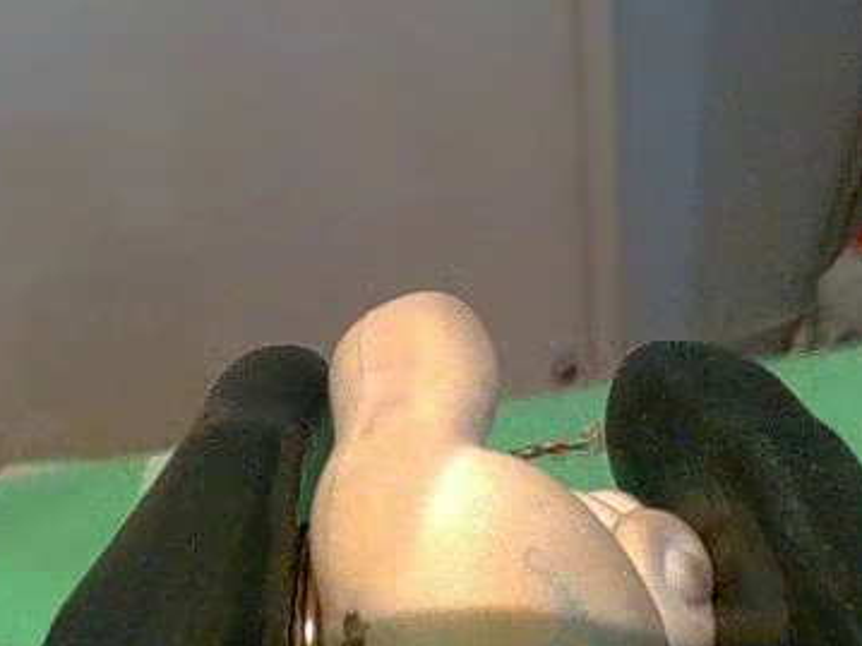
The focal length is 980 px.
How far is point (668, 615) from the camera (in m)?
0.071
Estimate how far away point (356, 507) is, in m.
0.069
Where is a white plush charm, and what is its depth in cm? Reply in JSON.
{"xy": [527, 613], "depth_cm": 6.2}
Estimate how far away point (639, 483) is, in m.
0.091
